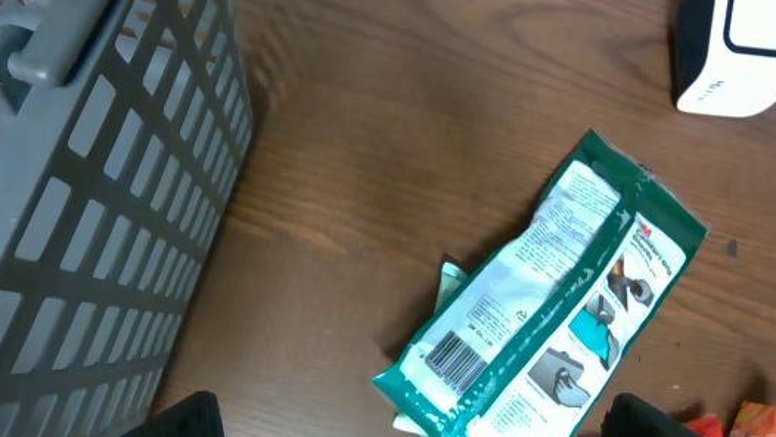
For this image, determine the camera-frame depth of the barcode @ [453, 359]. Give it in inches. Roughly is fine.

13 inches

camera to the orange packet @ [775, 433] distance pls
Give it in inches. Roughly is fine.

14 inches

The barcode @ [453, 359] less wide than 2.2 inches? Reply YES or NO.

YES

